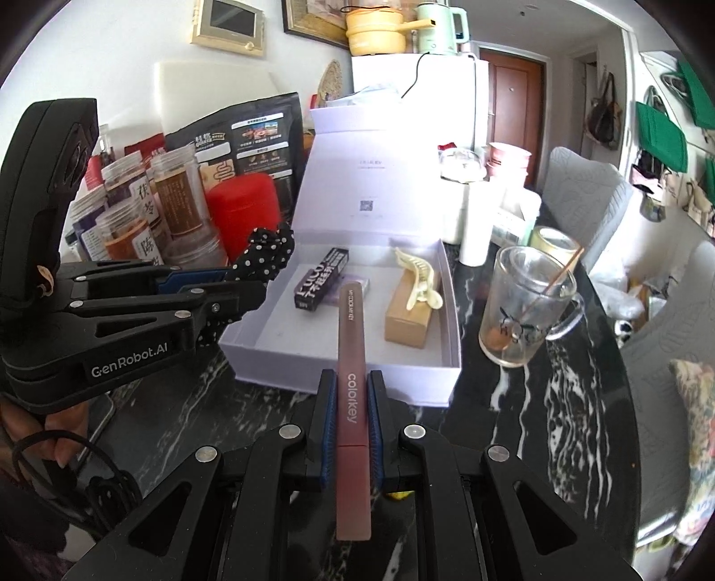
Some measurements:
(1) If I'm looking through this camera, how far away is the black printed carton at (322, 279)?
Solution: About 33.7 centimeters.
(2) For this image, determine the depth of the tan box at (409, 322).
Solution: About 27.1 centimeters.
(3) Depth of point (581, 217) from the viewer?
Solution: About 47.6 centimeters.
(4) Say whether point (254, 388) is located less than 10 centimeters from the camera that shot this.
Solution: No.
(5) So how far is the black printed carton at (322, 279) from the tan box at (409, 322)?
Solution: About 12.4 centimeters.
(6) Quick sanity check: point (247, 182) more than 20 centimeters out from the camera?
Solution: Yes.
